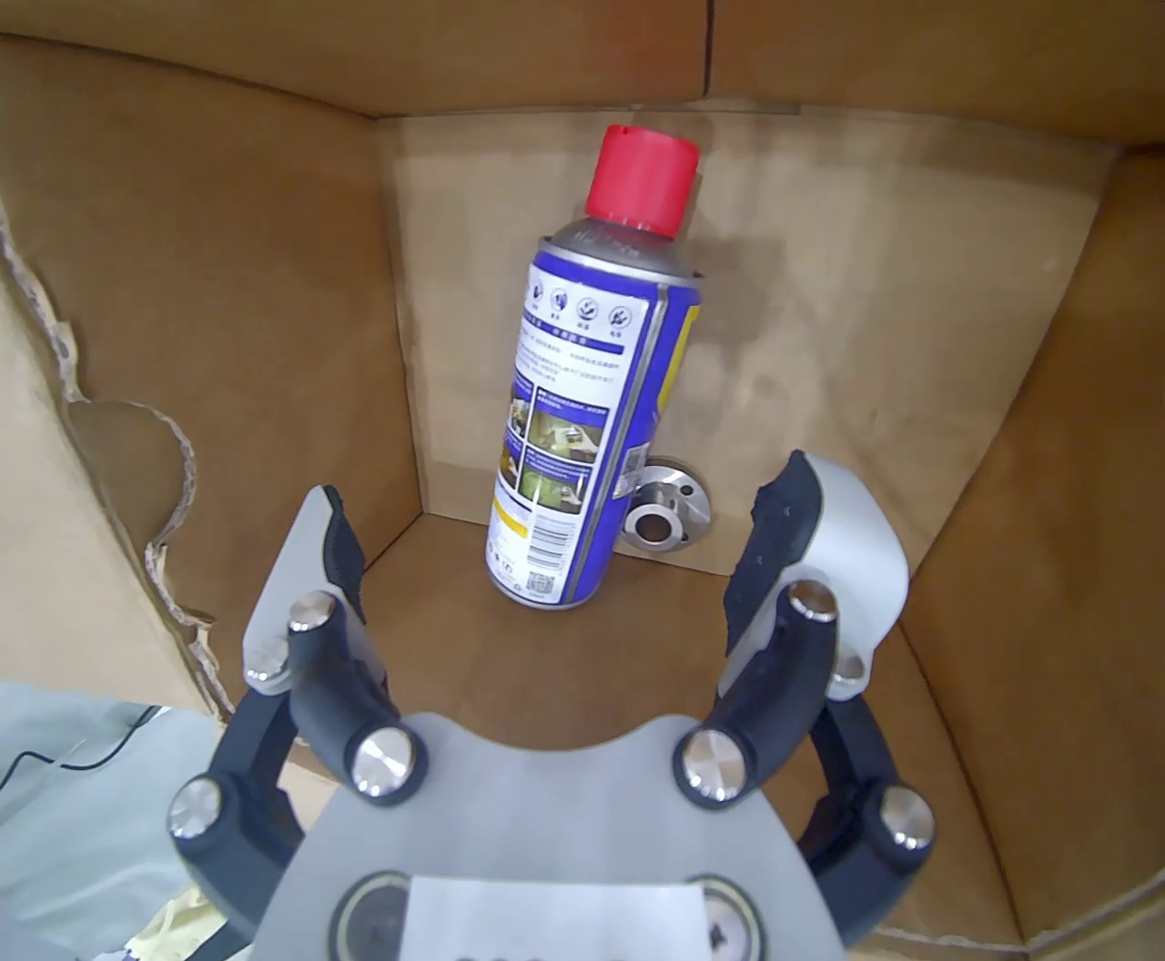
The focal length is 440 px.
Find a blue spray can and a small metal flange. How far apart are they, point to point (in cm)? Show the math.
Blue spray can: pixel (582, 428), depth ≈ 16.0 cm
Small metal flange: pixel (663, 520), depth ≈ 22.4 cm
Difference in the image plane ≈ 6.2 cm
Depth difference = 22.4 − 16.0 = 6.4 cm
Straight-line distance = √(difference in the image plane² + depth difference²) = √(6.2² + 6.4²) = 8.9 cm
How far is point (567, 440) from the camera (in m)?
0.163
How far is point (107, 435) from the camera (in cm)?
11.7
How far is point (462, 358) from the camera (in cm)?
23.0
